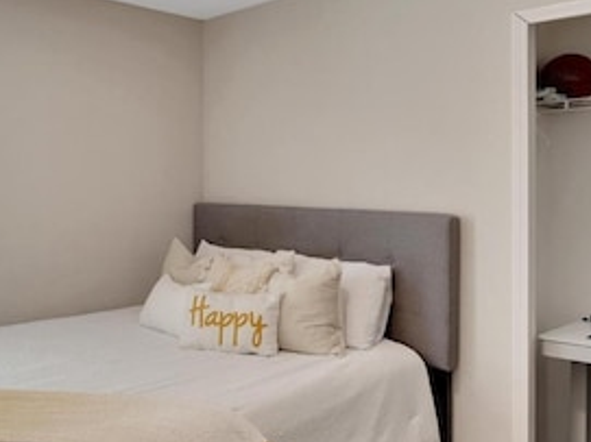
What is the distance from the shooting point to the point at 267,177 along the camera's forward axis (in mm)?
3786

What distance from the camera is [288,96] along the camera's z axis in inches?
144

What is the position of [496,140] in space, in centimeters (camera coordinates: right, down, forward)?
(83, -36, 296)

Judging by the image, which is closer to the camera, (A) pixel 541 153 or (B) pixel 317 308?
(B) pixel 317 308

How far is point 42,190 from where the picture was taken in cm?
322

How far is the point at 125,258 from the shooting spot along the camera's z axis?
3.69 metres

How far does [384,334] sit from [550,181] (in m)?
1.19

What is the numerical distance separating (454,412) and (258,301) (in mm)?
1078

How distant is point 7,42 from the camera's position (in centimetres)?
301

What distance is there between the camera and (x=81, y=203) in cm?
342

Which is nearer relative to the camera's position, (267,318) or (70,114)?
(267,318)

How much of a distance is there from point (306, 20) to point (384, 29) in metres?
0.51

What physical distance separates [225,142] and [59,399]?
2.32 m

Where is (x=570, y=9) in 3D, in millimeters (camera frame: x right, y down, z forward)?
(1065, -861, 2766)

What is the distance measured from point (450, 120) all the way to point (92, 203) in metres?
1.94

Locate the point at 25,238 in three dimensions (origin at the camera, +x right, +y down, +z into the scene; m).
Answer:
(-1.45, 0.10, 3.15)

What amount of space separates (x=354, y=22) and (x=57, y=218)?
192 centimetres

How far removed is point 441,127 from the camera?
3.11 metres

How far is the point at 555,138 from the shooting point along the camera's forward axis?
3.51 m

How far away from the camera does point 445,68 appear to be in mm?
3078

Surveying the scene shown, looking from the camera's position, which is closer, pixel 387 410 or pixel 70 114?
pixel 387 410
